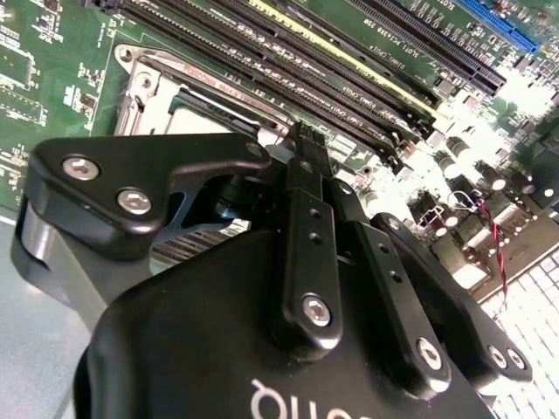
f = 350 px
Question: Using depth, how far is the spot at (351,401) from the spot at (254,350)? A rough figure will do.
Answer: Around 0.02 meters.

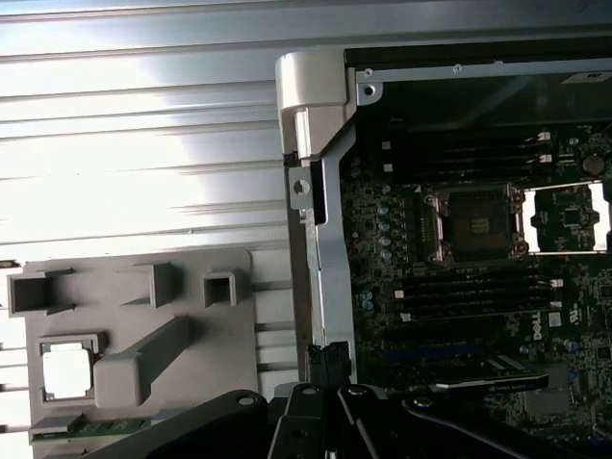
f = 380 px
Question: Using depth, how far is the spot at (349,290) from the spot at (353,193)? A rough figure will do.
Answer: Around 0.17 meters.

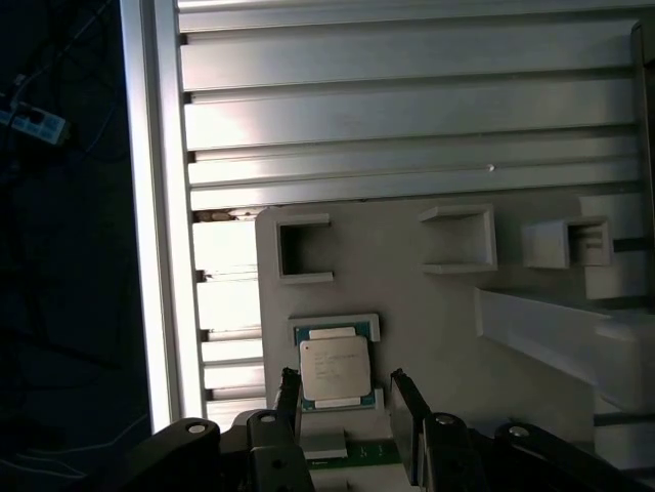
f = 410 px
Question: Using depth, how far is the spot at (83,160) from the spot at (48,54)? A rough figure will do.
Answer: Around 0.30 meters.

